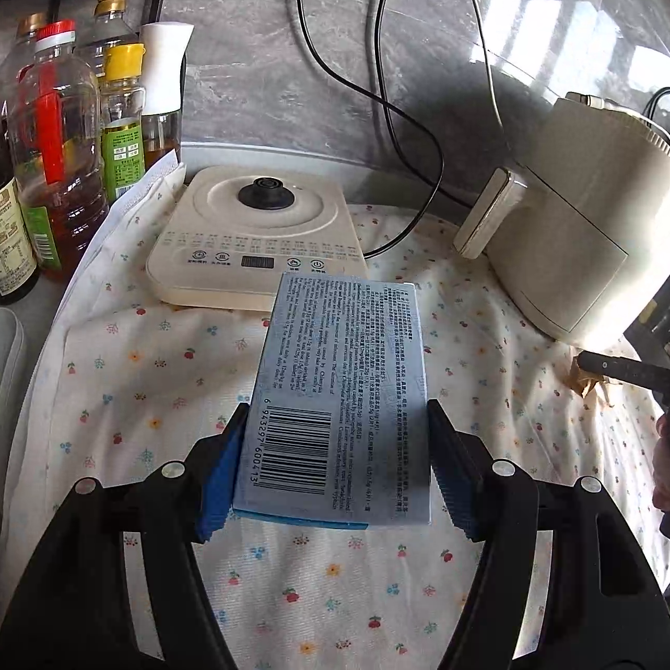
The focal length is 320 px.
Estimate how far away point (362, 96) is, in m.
0.308
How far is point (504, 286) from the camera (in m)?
0.326
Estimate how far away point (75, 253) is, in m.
0.189
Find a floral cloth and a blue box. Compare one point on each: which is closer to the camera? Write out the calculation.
Floral cloth: pixel (154, 367), depth ≈ 17.4 cm
Blue box: pixel (337, 409), depth ≈ 10.7 cm
Compare the depths: 10.7 < 17.4
Answer: blue box
